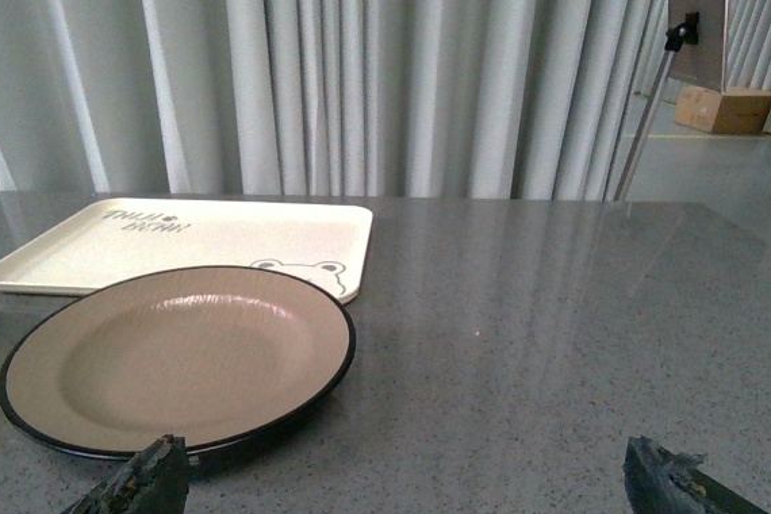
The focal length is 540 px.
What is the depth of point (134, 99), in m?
0.77
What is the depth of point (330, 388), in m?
0.31
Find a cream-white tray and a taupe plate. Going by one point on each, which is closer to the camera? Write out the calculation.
Cream-white tray: pixel (117, 240), depth ≈ 63.2 cm
Taupe plate: pixel (204, 355), depth ≈ 39.0 cm
Comparison: 39.0 < 63.2
Closer: taupe plate
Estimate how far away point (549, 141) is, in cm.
74.8
